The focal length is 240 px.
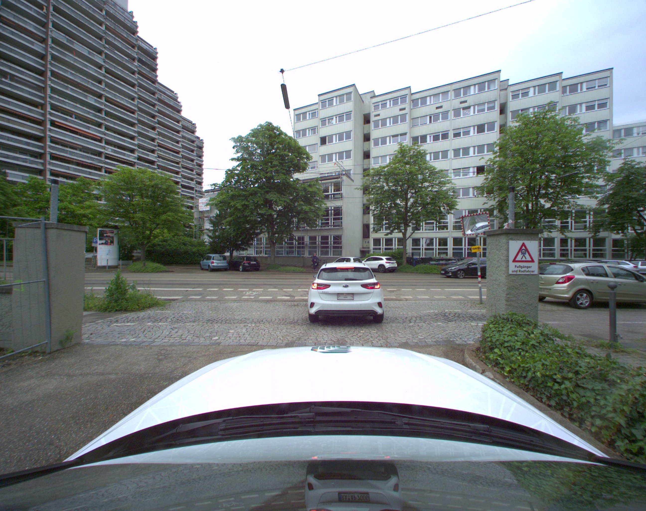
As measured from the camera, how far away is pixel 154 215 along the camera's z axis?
2369 centimetres

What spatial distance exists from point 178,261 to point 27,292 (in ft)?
92.1

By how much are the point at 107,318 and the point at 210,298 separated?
354 cm

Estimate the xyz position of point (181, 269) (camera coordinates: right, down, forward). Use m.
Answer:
(-14.88, 1.54, 24.57)

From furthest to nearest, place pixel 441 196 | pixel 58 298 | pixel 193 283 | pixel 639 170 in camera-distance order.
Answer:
pixel 639 170 > pixel 441 196 > pixel 193 283 > pixel 58 298

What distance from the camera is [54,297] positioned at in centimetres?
368

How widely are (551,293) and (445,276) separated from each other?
11.2 metres

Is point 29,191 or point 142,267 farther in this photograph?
point 29,191

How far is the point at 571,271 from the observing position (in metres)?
7.84

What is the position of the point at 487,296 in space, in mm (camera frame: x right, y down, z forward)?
(2794, 722, 4211)

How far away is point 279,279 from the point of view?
15.4 metres

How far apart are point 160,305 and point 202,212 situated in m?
37.2

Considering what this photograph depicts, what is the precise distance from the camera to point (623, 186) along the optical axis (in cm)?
2500

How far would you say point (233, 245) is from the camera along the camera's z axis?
92.1ft

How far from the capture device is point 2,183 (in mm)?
26288

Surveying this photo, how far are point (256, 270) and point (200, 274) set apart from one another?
17.2 ft

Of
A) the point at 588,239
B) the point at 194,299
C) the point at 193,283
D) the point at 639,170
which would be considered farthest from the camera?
the point at 588,239

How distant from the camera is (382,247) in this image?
3622 centimetres

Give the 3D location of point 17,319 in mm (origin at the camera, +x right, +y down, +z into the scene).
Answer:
(-4699, 982, 3666)

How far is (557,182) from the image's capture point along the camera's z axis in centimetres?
2362

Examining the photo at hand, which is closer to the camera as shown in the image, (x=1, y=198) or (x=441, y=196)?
(x=441, y=196)

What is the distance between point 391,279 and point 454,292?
583 centimetres

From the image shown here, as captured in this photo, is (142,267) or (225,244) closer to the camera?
(142,267)
